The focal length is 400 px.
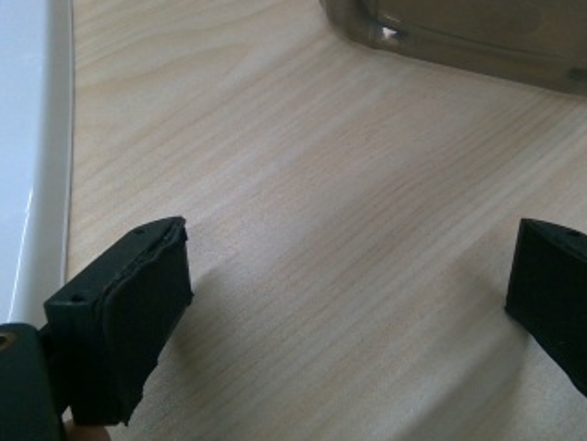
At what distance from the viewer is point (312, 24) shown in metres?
0.151

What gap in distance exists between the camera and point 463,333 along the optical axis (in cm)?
9.7

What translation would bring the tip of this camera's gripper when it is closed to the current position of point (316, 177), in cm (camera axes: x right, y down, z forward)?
(-0.8, -2.1, 0.7)

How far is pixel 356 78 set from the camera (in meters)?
0.138

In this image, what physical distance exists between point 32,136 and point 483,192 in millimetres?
143

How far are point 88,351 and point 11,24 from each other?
156 millimetres

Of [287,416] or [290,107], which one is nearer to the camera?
[287,416]

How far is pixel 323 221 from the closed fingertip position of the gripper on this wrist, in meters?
0.010

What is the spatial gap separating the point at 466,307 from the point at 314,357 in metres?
0.041

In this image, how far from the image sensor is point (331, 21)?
152mm

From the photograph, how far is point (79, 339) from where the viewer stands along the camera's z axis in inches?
2.43

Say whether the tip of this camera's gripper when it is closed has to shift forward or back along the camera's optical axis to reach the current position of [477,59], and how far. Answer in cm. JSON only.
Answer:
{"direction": "forward", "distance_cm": 2.6}

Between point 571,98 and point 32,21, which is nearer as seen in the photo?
point 571,98

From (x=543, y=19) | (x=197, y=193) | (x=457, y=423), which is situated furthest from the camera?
(x=543, y=19)

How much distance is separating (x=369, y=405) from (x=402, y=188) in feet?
0.197

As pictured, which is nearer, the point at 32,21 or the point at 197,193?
the point at 197,193

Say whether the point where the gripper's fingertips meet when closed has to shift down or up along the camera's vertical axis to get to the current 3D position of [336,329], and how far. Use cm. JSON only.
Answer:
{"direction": "down", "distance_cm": 2.0}

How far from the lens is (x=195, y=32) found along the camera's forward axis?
0.499 feet

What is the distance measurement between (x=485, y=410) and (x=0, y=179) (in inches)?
5.85

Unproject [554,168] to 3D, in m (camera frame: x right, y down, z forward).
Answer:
(0.081, -0.016, 0.118)

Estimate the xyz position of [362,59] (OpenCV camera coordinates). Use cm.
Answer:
(2.5, -5.8, 14.2)

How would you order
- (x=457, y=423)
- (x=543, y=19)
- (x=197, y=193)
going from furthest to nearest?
(x=543, y=19)
(x=197, y=193)
(x=457, y=423)

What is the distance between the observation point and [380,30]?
14.7cm

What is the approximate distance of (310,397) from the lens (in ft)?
0.304

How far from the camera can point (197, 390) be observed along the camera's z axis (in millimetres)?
95

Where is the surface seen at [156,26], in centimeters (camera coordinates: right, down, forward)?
(-5.2, -7.4, 15.4)

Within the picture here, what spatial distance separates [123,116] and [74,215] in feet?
0.123
